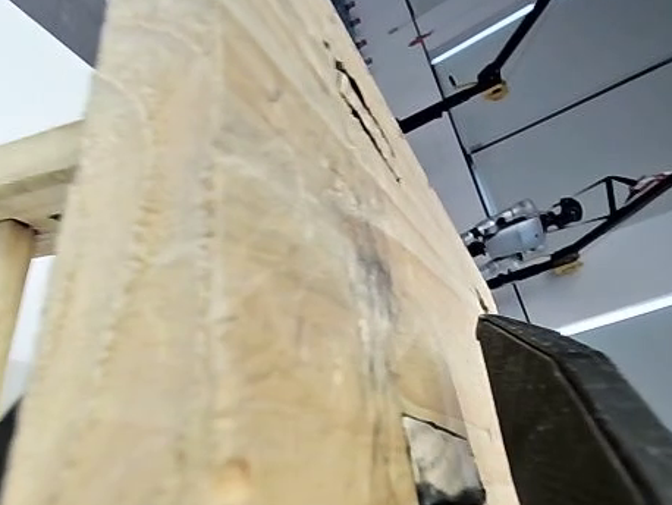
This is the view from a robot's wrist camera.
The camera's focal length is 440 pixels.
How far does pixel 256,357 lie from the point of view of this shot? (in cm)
4.5 centimeters.

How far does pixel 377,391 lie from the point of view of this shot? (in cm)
6.4 centimeters.

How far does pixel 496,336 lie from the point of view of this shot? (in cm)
8.6 centimeters.

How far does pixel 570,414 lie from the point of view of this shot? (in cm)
6.1 centimeters.

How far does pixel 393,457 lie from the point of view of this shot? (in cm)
6.2 centimeters.

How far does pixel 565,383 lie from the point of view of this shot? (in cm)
6.3 centimeters.

